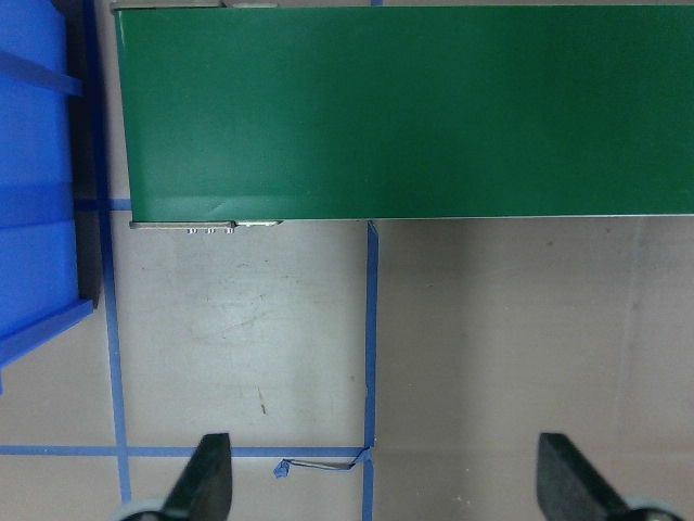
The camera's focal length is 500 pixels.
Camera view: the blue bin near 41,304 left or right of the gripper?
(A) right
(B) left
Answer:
(B)
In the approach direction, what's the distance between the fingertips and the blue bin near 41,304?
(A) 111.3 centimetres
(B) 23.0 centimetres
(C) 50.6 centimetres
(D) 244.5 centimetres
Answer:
(B)
